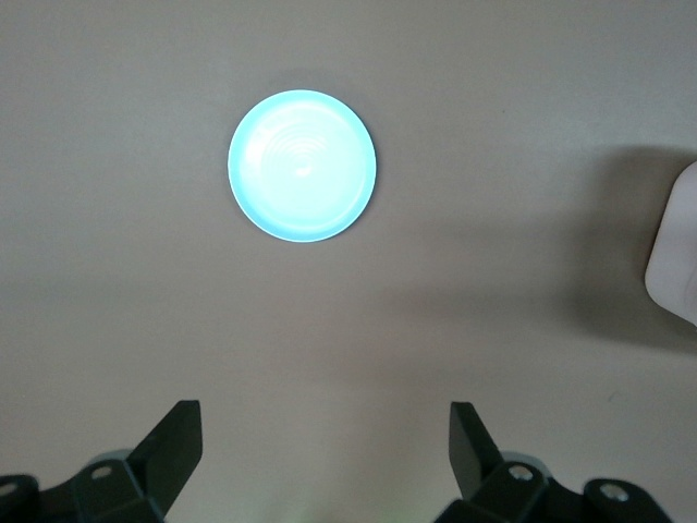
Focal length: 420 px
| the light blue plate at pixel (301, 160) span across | 18.7cm. |
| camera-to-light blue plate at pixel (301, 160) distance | 54.0cm. |
